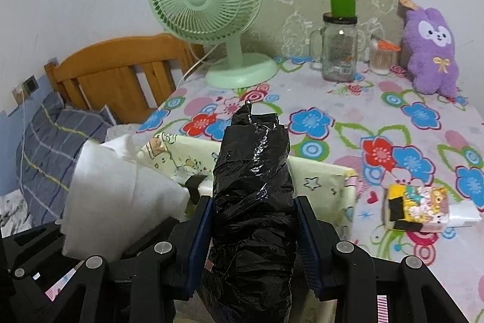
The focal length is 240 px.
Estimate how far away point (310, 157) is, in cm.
31.1
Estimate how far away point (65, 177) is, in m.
0.63
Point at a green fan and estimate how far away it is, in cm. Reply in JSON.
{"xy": [209, 4], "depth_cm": 34.0}
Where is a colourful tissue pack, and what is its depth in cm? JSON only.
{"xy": [420, 210], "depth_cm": 19.2}
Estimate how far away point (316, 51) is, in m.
0.56
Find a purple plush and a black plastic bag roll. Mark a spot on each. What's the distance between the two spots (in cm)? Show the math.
Purple plush: pixel (433, 49), depth ≈ 35.8 cm
Black plastic bag roll: pixel (253, 210), depth ≈ 9.6 cm
Offset across the image ≈ 44.0 cm
Depth offset = 35.8 − 9.6 = 26.2 cm
Distance = √(offset across the image² + depth offset²) = √(44.0² + 26.2²) = 51.2 cm
